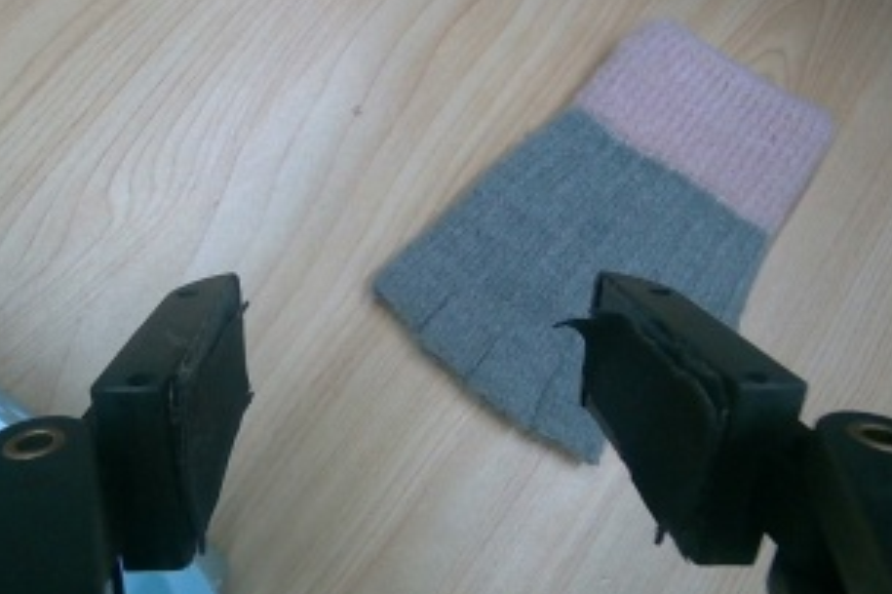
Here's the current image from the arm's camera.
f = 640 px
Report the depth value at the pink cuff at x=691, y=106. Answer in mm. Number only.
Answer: 222
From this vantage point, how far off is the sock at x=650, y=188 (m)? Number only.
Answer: 0.218
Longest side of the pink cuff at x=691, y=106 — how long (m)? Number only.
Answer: 0.080
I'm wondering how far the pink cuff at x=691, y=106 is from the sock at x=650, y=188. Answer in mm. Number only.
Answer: 34
